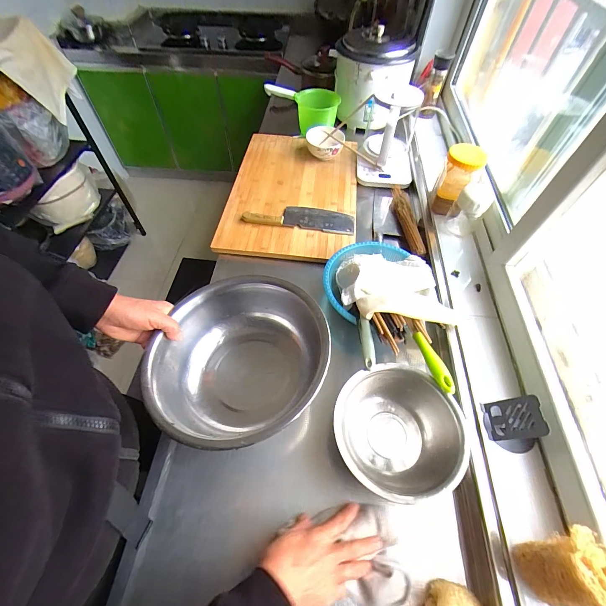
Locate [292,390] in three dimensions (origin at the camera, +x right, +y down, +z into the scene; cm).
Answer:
(-1.6, 13.7, 47.3)

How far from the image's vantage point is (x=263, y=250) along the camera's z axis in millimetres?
774

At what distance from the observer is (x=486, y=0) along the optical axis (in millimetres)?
885

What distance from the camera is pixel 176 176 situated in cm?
237.0

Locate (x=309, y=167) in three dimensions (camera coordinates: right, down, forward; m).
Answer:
(0.022, -0.438, 0.979)

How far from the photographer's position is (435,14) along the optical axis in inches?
36.35

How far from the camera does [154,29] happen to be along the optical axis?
1925 mm

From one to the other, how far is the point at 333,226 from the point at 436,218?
10.67 inches

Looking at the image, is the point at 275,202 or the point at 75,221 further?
the point at 75,221

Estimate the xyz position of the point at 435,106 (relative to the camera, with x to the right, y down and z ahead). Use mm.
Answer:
(443, -656, 1012)

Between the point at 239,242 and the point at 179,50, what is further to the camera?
the point at 179,50

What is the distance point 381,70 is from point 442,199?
50.2cm

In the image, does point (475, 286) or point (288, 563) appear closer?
point (288, 563)

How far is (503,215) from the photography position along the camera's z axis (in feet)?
2.298

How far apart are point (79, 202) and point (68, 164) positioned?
163 millimetres

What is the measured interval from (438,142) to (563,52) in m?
0.377

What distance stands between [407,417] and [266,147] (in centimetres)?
96.2

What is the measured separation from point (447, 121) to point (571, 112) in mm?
552

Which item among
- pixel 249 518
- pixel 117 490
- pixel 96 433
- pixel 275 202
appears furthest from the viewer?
pixel 275 202

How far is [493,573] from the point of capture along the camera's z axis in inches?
17.40

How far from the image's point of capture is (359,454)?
52.3 centimetres

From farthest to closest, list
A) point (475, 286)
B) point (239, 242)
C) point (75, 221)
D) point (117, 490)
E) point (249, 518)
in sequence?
1. point (75, 221)
2. point (239, 242)
3. point (475, 286)
4. point (249, 518)
5. point (117, 490)

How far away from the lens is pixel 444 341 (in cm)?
71.1
